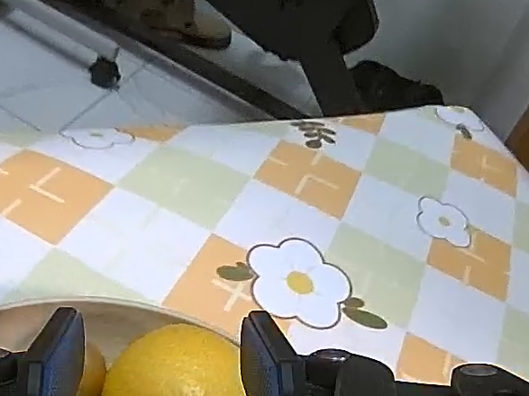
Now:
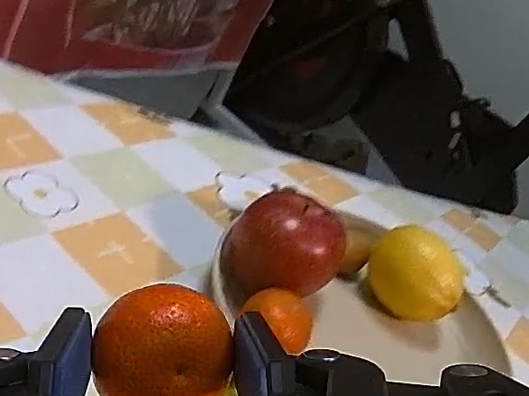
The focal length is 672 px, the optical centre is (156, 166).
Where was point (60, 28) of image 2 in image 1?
out of view
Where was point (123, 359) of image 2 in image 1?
moved
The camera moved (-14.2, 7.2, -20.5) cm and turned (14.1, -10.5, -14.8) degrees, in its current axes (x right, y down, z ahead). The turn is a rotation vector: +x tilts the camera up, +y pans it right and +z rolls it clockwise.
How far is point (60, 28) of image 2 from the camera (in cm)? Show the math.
Match in image 1: out of view, so can't triangulate
Depth ≈ 106.8 cm
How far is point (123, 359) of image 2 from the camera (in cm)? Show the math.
Match in image 1: it moved, so can't triangulate
Depth ≈ 14.3 cm
